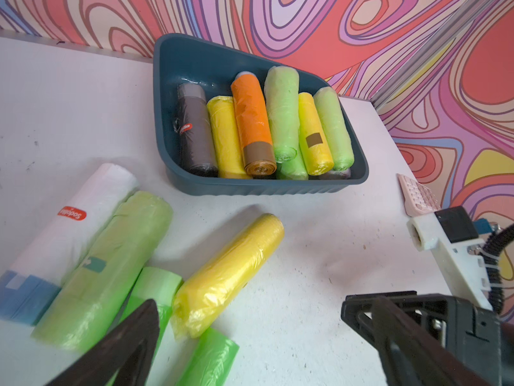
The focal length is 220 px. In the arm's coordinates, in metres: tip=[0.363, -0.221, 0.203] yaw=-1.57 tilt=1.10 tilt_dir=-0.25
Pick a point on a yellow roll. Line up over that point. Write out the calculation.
Yellow roll: pixel (207, 292)
Where the gripper would land: (197, 325)
Error right in the image: about 0.005 m
Error up in the image: about 0.026 m
Image right, in the arm's axes = (cos(yaw), sin(yaw)) = (cos(-1.57), sin(-1.57)) = (0.001, -1.000)
Image up, in the arm's axes = (-sin(yaw), cos(yaw)) = (1.000, 0.001)
Move = error right * image right + error up * image up = 0.005 * (0.001, -1.000) + 0.026 * (1.000, 0.001) = (0.026, -0.005) m
New position = tip + move = (0.363, -0.221) + (0.026, -0.005) = (0.389, -0.226) m
Length of the move = sqrt(0.026^2 + (-0.005)^2) = 0.026 m
Lined up before moving (within 0.02 m)? 0.026 >= 0.02, so no
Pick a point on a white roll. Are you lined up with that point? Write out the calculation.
White roll: pixel (18, 299)
Where the gripper would land: (197, 325)
Error right in the image: about -0.136 m
Error up in the image: about 0.014 m
Image right, in the arm's axes = (cos(yaw), sin(yaw)) = (cos(-1.57), sin(-1.57)) = (0.001, -1.000)
Image up, in the arm's axes = (-sin(yaw), cos(yaw)) = (1.000, 0.001)
Move = error right * image right + error up * image up = -0.136 * (0.001, -1.000) + 0.014 * (1.000, 0.001) = (0.014, 0.136) m
New position = tip + move = (0.363, -0.221) + (0.014, 0.136) = (0.377, -0.085) m
Length of the move = sqrt(0.014^2 + 0.136^2) = 0.137 m
Lined up (within 0.02 m)? 0.137 >= 0.02, so no
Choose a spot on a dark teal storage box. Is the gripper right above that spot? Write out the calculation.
Dark teal storage box: pixel (191, 59)
Where the gripper would land: (197, 325)
Error right in the image: about -0.068 m
Error up in the image: about 0.356 m
Image right, in the arm's axes = (cos(yaw), sin(yaw)) = (cos(-1.57), sin(-1.57)) = (0.001, -1.000)
Image up, in the arm's axes = (-sin(yaw), cos(yaw)) = (1.000, 0.001)
Move = error right * image right + error up * image up = -0.068 * (0.001, -1.000) + 0.356 * (1.000, 0.001) = (0.356, 0.068) m
New position = tip + move = (0.363, -0.221) + (0.356, 0.068) = (0.719, -0.153) m
Length of the move = sqrt(0.356^2 + 0.068^2) = 0.362 m
Lined up (within 0.02 m)? 0.362 >= 0.02, so no
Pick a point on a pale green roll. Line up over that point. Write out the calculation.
Pale green roll: pixel (326, 98)
Where the gripper would land: (197, 325)
Error right in the image: about 0.170 m
Error up in the image: about 0.338 m
Image right, in the arm's axes = (cos(yaw), sin(yaw)) = (cos(-1.57), sin(-1.57)) = (0.001, -1.000)
Image up, in the arm's axes = (-sin(yaw), cos(yaw)) = (1.000, 0.001)
Move = error right * image right + error up * image up = 0.170 * (0.001, -1.000) + 0.338 * (1.000, 0.001) = (0.338, -0.170) m
New position = tip + move = (0.363, -0.221) + (0.338, -0.170) = (0.701, -0.391) m
Length of the move = sqrt(0.338^2 + (-0.170)^2) = 0.378 m
Lined up before moving (within 0.02 m)? 0.378 >= 0.02, so no
